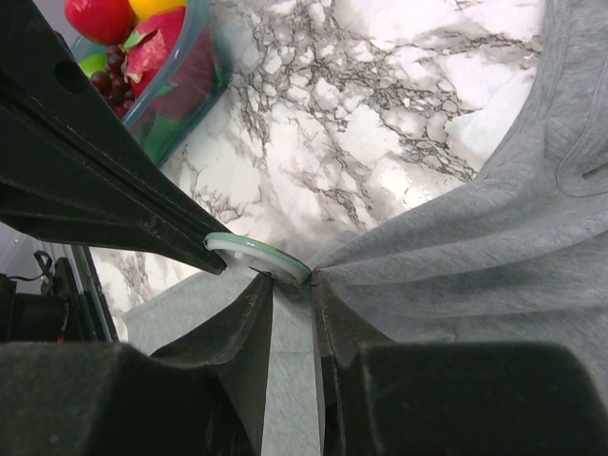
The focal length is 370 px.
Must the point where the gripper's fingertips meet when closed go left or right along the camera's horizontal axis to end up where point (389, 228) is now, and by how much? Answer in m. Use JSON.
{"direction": "right", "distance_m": 0.044}

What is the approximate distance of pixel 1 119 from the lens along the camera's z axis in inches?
3.69

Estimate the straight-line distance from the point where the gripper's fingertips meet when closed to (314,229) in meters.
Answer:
0.172

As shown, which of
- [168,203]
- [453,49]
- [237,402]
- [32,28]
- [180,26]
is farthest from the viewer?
[180,26]

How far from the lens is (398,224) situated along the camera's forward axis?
0.561ft

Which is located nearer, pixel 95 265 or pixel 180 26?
pixel 180 26

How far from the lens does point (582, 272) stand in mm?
189

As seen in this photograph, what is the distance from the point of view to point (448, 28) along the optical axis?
0.292m

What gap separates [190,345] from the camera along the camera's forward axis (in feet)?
0.254

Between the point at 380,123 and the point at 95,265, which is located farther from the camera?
the point at 95,265

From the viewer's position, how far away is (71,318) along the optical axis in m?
0.501

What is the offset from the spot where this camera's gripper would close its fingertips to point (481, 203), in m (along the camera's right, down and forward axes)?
(0.093, -0.033, 0.037)

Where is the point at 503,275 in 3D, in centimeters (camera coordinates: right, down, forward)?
(11.0, 2.6, 20.6)

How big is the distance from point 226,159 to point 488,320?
11.91 inches

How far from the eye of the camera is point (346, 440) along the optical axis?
0.174ft

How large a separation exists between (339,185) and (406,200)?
0.061 meters

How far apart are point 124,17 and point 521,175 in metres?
0.488

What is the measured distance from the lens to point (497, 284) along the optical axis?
20.7cm

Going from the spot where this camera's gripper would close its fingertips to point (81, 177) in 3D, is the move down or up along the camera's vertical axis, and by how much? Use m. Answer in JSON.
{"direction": "up", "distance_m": 0.035}

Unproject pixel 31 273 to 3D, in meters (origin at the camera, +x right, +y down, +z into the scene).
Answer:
(-0.465, 0.073, 0.625)

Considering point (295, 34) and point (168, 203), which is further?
point (295, 34)

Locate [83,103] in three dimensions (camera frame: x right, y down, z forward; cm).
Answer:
(-6.5, -3.7, 10.8)

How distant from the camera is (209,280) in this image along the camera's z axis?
0.373 metres

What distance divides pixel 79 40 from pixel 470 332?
0.619m

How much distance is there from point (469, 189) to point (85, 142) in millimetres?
169

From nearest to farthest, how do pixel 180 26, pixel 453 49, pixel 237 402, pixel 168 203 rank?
pixel 237 402
pixel 168 203
pixel 453 49
pixel 180 26

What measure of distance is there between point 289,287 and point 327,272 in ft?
0.066
